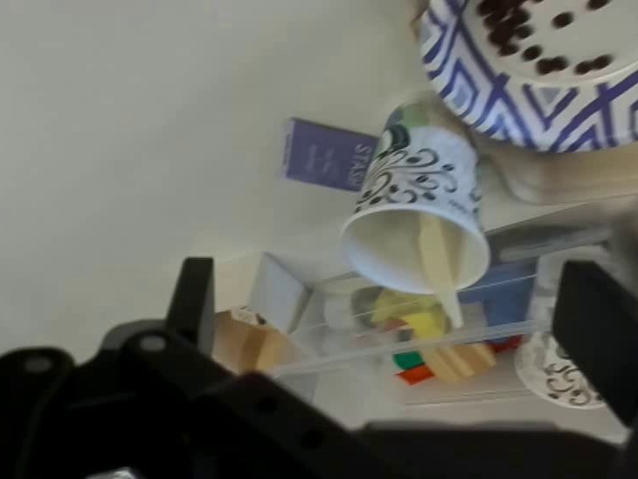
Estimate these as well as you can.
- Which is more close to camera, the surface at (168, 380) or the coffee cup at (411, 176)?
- The surface at (168, 380).
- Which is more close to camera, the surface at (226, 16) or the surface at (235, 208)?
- The surface at (226, 16).
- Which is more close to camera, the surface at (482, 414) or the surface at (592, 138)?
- The surface at (592, 138).
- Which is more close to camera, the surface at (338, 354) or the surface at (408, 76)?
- The surface at (408, 76).
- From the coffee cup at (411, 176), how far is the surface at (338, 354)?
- 21.7 centimetres.
